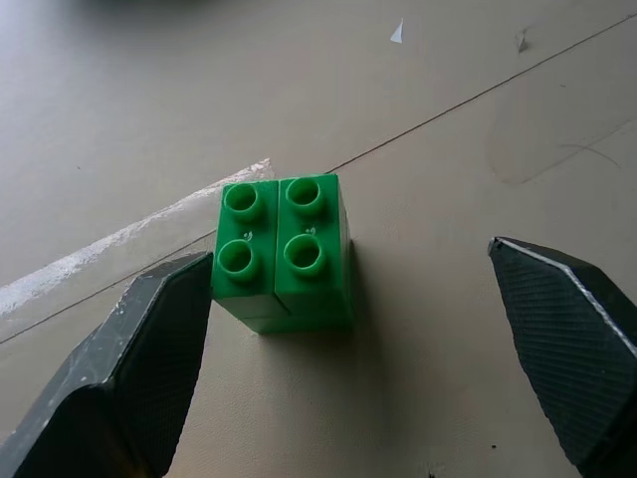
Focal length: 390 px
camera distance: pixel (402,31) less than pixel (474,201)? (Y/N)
N.

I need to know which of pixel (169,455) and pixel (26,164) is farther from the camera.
Pixel (26,164).

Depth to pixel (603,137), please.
13.7 cm.

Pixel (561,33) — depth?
16.3 cm.

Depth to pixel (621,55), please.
15.2 cm.

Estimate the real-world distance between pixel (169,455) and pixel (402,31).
18.8 cm.

